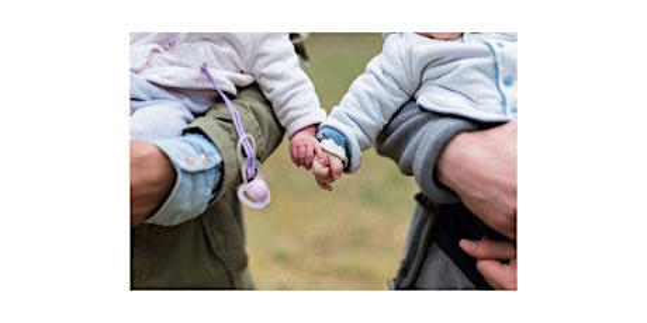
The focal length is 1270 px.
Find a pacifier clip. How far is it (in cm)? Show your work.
Location: (248, 162)
Edges: (206, 63), (262, 207)
Apparent size = √((262 − 206)² + (207 − 63)²) = 155 px
True size ≈ 20.0 cm
Distance = focal length × true size / apparent size = 1270 × 20.0 / 155 = 163.9 cm
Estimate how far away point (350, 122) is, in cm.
164.9
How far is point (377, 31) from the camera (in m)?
1.72
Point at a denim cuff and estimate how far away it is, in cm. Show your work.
Location: (189, 179)
Edges: (176, 223), (200, 135)
Apparent size = √((200 − 176)² + (223 − 135)²) = 91 px
True size ≈ 11.2 cm
Distance = focal length × true size / apparent size = 1270 × 11.2 / 91 = 156.3 cm
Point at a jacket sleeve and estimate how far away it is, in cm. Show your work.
Location: (374, 97)
Edges: (348, 172), (408, 44)
Apparent size = √((408 − 348)² + (172 − 44)²) = 141 px
True size ≈ 18.4 cm
Distance = focal length × true size / apparent size = 1270 × 18.4 / 141 = 165.7 cm
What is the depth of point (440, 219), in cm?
182.2
